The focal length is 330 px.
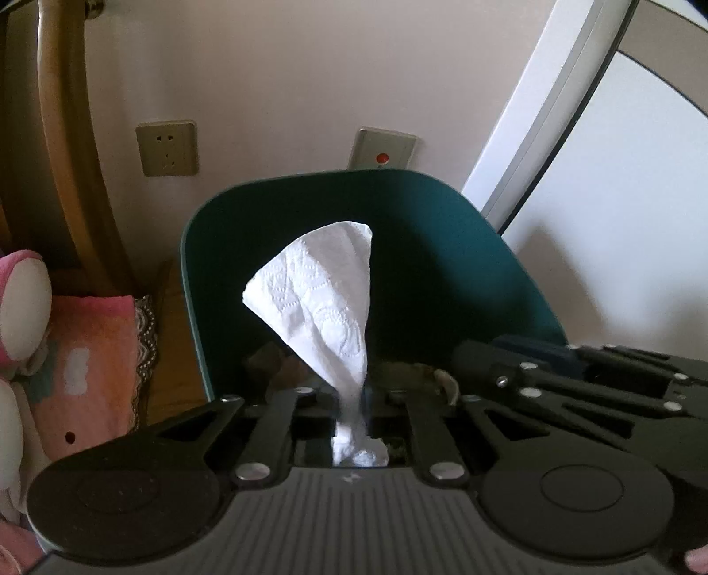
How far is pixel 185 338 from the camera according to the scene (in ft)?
1.363

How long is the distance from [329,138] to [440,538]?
41.1 cm

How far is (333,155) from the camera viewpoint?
40.3 centimetres

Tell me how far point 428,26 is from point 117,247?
1.478 feet

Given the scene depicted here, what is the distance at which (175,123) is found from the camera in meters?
0.307

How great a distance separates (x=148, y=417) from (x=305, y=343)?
0.358 m

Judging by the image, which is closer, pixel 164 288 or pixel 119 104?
pixel 119 104

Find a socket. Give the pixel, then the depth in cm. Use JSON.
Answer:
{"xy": [167, 148], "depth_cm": 33.1}

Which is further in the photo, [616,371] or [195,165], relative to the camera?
[195,165]

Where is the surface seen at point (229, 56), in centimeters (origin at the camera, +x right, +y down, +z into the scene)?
(-12.4, -24.8, 26.4)

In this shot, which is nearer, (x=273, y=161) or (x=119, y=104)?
(x=119, y=104)

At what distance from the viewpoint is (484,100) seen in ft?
1.196

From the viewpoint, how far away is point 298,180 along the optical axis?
0.761 feet

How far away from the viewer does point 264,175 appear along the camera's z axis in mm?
403

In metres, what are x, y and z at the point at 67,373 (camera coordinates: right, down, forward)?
(-0.370, 0.101, 0.313)

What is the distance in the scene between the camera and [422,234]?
0.299m

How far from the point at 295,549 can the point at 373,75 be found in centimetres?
40.5

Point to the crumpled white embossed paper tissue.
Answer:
(325, 305)

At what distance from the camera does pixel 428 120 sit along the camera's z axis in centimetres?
38.2
